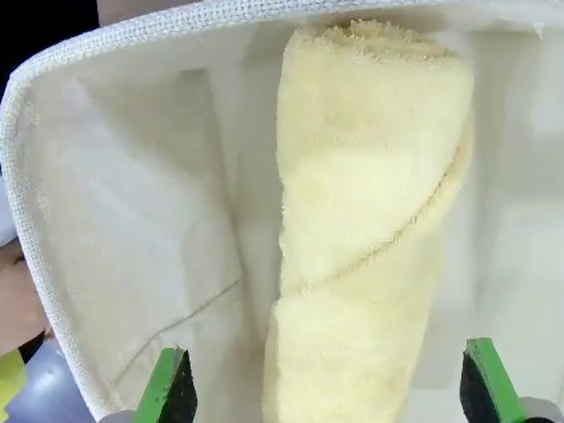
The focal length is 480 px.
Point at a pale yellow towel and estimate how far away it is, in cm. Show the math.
Position in the image: (362, 240)
Endpoints: (279, 238), (442, 253)
Size in pixels = √((442 - 279)² + (253 - 238)²) = 164 px
True size ≈ 6.7 cm
Distance from the camera = focal length × true size / size in pixels = 480 × 6.7 / 164 = 19.6 cm
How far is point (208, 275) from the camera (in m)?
0.24
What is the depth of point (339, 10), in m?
0.10
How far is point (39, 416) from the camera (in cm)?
208.3
